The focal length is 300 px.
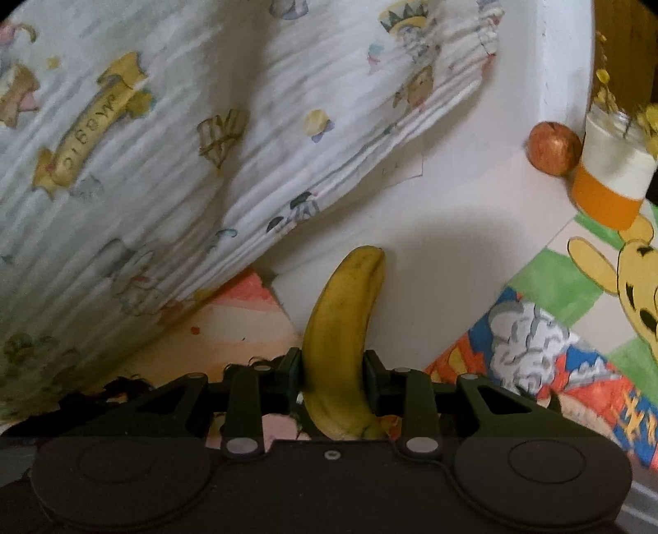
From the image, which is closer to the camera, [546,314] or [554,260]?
[546,314]

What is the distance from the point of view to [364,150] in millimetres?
174

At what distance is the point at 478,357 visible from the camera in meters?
0.163

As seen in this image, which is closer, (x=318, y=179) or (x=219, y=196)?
(x=219, y=196)

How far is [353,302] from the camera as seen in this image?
0.478 feet

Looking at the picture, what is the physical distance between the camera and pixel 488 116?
24.1 cm

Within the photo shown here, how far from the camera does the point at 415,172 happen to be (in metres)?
0.246

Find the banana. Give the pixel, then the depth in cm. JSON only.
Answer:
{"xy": [344, 329], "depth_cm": 13.5}

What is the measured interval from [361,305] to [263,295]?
0.289 ft

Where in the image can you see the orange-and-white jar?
(609, 181)

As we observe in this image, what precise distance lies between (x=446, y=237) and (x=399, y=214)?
0.045 m

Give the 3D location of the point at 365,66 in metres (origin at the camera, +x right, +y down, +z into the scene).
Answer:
(0.018, -0.117, 0.135)

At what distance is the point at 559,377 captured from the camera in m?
0.140

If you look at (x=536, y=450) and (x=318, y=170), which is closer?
(x=536, y=450)

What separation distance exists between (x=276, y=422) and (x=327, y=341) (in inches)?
2.65

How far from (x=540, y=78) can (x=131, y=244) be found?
16.75 inches

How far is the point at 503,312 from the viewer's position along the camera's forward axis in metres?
0.177

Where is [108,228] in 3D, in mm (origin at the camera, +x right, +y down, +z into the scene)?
(-107, -26, 117)

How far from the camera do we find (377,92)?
0.484 feet

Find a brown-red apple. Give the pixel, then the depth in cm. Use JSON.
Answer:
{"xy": [551, 150], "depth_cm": 23.8}

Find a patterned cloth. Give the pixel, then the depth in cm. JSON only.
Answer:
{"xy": [206, 123], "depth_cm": 11.8}
